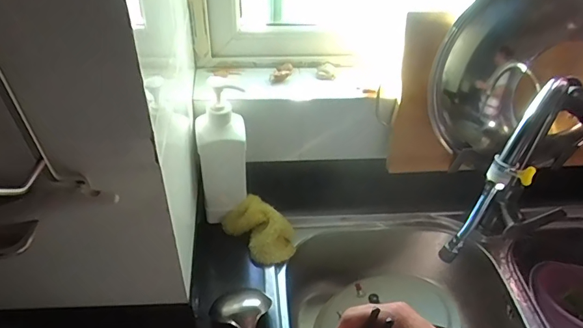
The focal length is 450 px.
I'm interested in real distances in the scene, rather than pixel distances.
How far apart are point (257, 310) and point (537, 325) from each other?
1.503 ft

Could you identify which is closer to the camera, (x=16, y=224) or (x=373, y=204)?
(x=16, y=224)

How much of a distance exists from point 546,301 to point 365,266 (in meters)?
0.337

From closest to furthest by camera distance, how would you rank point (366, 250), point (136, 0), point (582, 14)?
point (582, 14)
point (136, 0)
point (366, 250)

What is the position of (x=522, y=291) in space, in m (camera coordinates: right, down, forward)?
(0.395, 0.217, 0.767)

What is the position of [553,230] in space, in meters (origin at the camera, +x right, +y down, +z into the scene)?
(0.513, 0.131, 0.879)

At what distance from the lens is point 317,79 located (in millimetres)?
801

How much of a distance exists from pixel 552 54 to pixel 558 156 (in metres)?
0.183

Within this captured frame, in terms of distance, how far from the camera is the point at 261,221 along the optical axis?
2.579 feet

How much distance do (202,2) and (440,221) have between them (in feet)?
1.951

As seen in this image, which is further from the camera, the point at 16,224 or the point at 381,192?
the point at 381,192

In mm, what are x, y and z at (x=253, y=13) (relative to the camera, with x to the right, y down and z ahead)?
(-67, -263, 787)

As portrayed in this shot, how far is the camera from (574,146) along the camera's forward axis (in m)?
0.772

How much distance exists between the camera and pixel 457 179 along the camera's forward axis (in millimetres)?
849

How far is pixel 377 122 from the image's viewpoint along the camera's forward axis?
798mm

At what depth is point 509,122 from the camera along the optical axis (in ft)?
2.478

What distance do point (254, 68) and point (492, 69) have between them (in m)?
0.410

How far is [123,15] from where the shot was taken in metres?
0.347

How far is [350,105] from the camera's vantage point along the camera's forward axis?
2.547 feet

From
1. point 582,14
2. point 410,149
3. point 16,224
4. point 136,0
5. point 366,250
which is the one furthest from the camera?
point 366,250

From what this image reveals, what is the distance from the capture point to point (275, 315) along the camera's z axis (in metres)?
0.717

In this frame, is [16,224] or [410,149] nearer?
[16,224]

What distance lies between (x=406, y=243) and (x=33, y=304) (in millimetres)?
656
